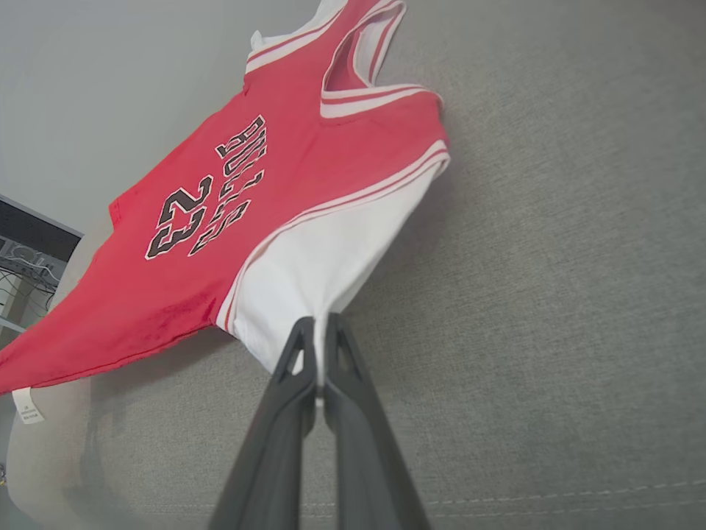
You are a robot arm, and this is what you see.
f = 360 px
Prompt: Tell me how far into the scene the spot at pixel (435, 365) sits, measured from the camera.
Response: 17.9 centimeters

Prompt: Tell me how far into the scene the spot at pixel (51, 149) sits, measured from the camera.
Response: 81.4 centimeters

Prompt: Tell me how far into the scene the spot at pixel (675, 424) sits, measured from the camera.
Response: 12.8 centimeters

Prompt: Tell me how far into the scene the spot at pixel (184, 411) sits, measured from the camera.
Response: 26.4 centimeters

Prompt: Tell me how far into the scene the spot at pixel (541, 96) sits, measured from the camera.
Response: 20.9 centimeters

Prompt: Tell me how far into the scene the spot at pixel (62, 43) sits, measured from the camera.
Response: 65.5 centimeters

